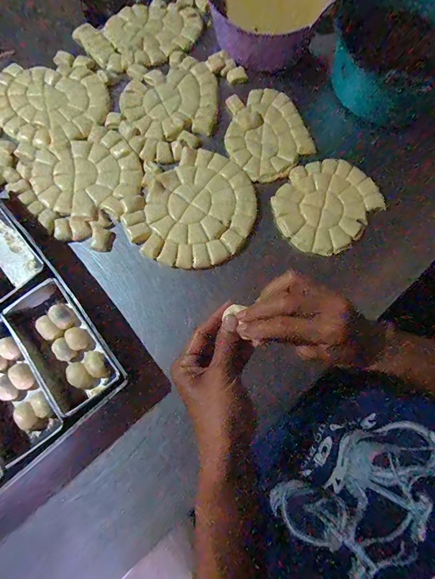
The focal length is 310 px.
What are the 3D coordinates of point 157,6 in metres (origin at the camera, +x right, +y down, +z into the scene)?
(-0.137, -0.648, 0.718)

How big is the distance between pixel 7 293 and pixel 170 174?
1.159 feet

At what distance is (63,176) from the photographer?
59.3 cm

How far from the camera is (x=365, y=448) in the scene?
0.989ft

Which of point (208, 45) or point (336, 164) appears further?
point (208, 45)

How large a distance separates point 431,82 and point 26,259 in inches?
29.44

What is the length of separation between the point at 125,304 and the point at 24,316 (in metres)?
0.159

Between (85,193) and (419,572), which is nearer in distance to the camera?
(419,572)

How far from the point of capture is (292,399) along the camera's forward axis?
0.340m

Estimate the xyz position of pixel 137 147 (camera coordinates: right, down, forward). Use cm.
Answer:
(-15.6, -27.8, 61.3)

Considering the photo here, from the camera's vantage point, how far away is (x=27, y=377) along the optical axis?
1.638 ft

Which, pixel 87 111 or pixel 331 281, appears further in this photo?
pixel 87 111

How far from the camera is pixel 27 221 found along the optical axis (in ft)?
1.833

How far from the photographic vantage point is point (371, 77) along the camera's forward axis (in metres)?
0.584

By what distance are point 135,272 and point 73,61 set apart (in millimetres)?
500

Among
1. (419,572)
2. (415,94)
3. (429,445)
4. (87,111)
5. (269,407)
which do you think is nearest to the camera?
(419,572)

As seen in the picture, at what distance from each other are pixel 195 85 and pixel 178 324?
509 millimetres

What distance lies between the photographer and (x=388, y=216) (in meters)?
0.588

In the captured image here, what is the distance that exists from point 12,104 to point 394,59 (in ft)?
2.357

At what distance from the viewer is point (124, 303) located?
544 millimetres

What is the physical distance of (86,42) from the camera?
2.207 ft

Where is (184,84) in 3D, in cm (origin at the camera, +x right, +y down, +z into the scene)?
(-7.0, -43.2, 66.0)

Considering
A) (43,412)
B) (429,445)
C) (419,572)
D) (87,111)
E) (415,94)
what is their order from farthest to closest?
(87,111) → (415,94) → (43,412) → (429,445) → (419,572)
